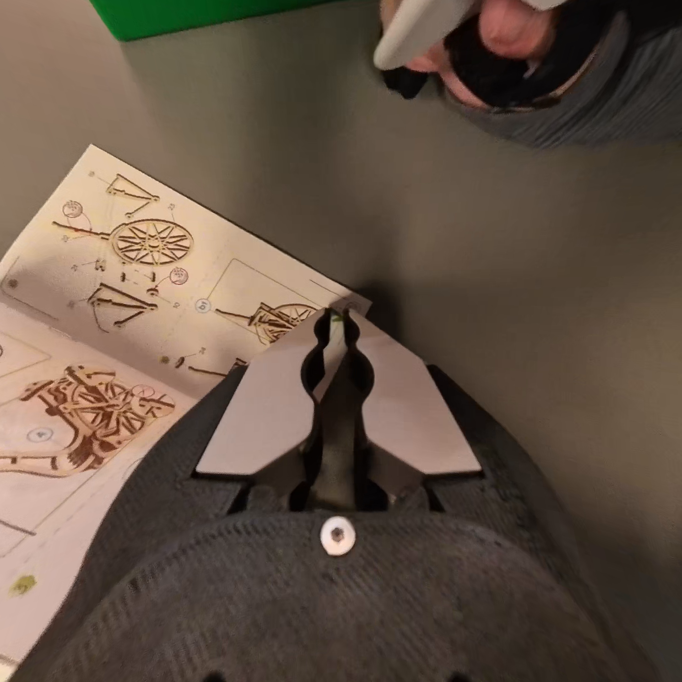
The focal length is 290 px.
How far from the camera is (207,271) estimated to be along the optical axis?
148 millimetres

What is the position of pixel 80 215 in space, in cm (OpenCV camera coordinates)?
(-12.9, -6.2, 14.2)

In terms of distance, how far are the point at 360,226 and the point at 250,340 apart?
0.288 feet

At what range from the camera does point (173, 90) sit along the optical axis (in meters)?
0.153

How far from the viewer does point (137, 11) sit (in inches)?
5.59

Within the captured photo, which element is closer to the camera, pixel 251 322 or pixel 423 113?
pixel 251 322

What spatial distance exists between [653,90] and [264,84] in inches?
7.76

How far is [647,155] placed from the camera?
0.194 m

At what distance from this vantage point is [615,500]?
0.169 meters

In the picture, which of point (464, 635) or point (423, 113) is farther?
point (423, 113)

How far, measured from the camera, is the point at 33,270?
0.448 feet

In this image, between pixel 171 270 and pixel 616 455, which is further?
pixel 616 455

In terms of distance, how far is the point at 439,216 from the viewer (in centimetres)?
16.9

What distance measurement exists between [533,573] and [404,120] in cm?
21.0

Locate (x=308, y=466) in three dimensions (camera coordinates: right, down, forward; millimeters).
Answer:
(-8, 31, 71)

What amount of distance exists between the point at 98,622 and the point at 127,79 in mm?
222

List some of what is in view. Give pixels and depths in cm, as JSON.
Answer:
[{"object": "grey table", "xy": [479, 258], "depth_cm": 17.0}, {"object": "folded paper instruction sheet", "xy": [147, 295], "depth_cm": 14.3}]

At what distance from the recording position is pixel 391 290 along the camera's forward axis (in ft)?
0.529
